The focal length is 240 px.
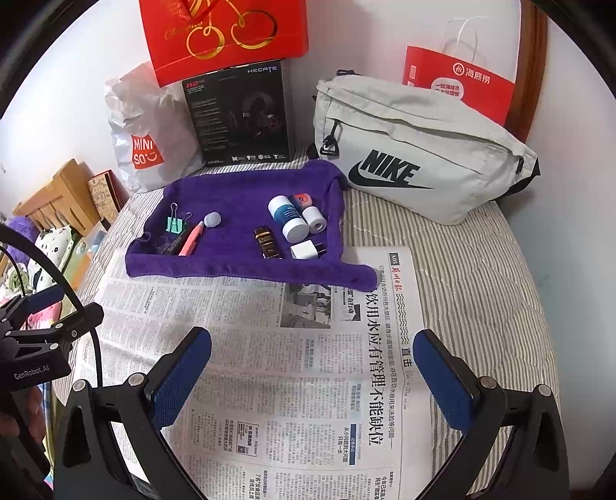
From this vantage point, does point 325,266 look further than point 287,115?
No

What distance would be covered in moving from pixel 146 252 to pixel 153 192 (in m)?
0.241

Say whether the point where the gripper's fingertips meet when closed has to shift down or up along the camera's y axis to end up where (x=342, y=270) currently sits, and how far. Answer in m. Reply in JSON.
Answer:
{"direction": "up", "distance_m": 0.026}

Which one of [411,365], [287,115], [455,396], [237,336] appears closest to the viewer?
[455,396]

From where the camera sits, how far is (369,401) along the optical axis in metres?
0.214

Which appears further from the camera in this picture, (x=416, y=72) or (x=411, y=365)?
(x=416, y=72)

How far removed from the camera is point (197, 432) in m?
0.191

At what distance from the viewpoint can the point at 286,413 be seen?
0.210m

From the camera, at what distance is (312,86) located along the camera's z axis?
16.32 inches

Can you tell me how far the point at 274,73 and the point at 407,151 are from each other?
0.275m

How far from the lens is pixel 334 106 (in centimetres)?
33.8

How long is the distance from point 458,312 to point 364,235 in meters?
0.182

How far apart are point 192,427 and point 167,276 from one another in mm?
231

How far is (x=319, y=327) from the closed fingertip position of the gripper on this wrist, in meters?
0.150

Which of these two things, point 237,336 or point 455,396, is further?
point 237,336

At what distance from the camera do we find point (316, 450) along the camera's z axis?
0.186 m

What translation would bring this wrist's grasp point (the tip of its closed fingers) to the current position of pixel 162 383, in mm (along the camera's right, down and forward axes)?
(-54, 6, -67)

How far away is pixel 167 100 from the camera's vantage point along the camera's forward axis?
1.127ft

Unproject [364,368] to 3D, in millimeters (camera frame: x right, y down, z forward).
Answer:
(56, 117, 236)

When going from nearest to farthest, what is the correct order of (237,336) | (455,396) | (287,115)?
(455,396) < (237,336) < (287,115)

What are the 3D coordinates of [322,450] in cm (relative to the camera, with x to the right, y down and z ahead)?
(1.0, 19.4, 18.6)

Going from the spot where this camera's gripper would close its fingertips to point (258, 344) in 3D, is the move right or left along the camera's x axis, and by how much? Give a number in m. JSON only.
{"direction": "left", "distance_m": 0.065}

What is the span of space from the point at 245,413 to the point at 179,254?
0.253 m

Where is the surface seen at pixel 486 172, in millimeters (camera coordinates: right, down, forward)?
(257, -132, 264)

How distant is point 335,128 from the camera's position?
35.2 centimetres

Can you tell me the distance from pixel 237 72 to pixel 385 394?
1.807ft

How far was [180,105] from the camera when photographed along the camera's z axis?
38.4 centimetres
